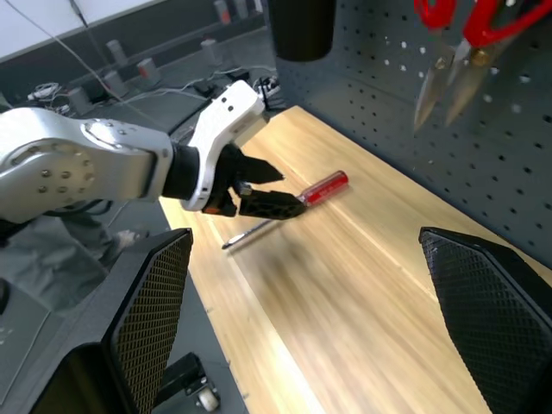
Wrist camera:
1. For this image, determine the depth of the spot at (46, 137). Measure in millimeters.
That's 208 mm.
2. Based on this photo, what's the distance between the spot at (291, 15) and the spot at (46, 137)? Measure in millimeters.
Around 227 mm, point to point.
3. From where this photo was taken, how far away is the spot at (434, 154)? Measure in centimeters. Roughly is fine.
I'd say 36 cm.
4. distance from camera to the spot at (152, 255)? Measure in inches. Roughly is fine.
About 3 in from the camera.
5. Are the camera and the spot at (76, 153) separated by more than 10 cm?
yes
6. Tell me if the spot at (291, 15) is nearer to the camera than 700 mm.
yes
